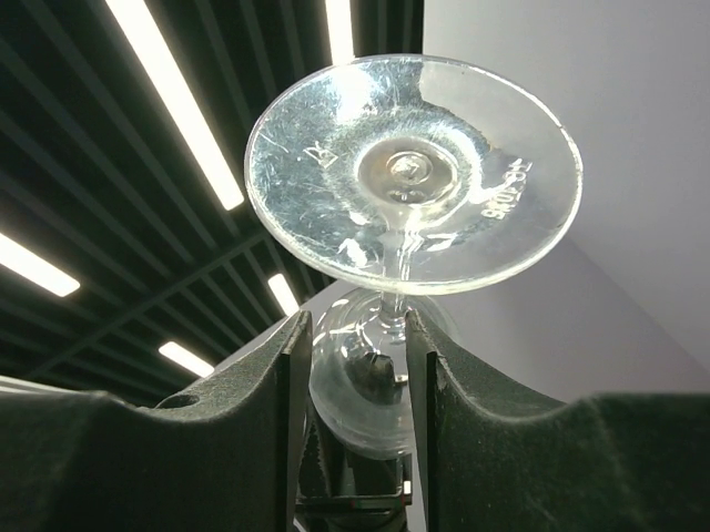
Prompt: Tell me which of the point at <203, 187> and the point at <425, 338> is more distant from the lens. Answer in JSON.
Response: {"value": "point at <203, 187>"}

Prompt: Is the point at <608, 367> more remote from the camera than the point at <231, 157>? Answer in JSON.
Response: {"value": false}

Prompt: Which is the more distant of the point at <392, 508> and the point at <60, 334>? Answer in JSON.
Response: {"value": "point at <60, 334>"}

Prompt: Tell me the distance from the viewpoint to the point at <49, 303>. Use m. Answer in JSON.
Response: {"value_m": 2.16}

Prompt: Distance of the point at <60, 334> relative to the point at <425, 338>? Use m. Answer in JSON.
Response: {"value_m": 2.80}

